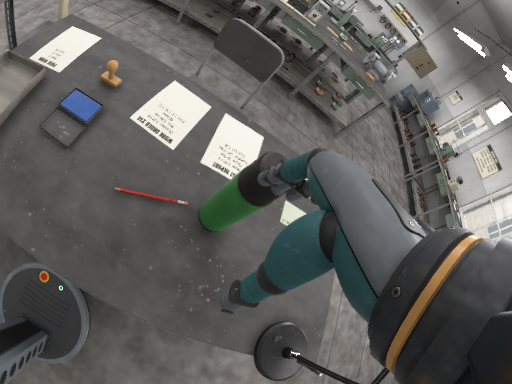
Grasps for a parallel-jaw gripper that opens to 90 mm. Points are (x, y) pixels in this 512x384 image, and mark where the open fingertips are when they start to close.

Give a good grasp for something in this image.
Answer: [[101, 68], [123, 72]]

